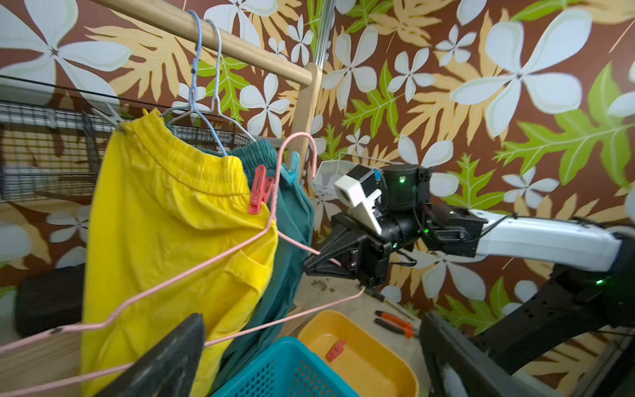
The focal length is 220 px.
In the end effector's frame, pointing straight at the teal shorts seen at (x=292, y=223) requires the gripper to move down.
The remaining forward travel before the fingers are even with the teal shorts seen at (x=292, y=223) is 163 millimetres.
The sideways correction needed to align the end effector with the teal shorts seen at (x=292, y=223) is 28 millimetres left.
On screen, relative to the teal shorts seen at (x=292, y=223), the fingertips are lower.
